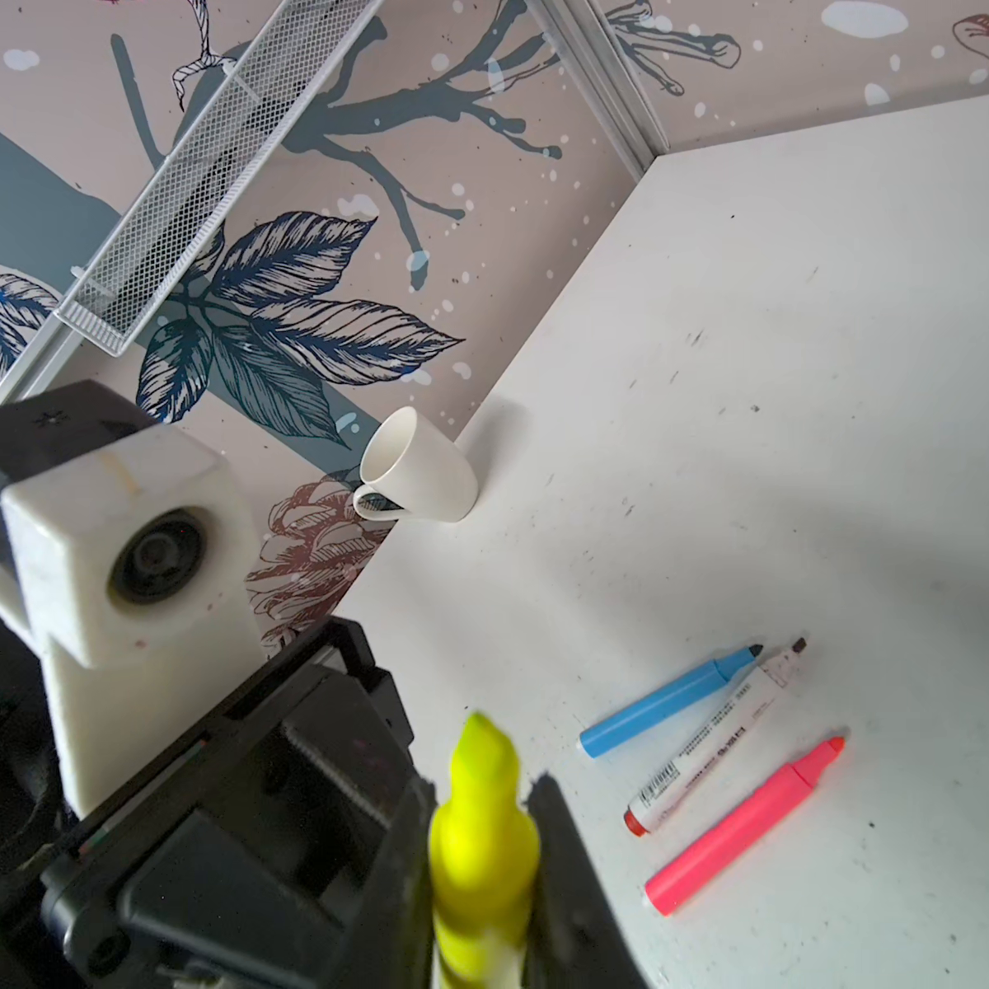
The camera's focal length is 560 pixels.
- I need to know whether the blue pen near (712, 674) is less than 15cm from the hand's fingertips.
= No.
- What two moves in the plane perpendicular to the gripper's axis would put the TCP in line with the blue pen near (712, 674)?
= 12.7cm to the right, 13.6cm down.
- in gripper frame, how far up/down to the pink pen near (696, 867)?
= 18.7cm down.
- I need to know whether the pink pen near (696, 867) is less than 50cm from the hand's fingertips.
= Yes.
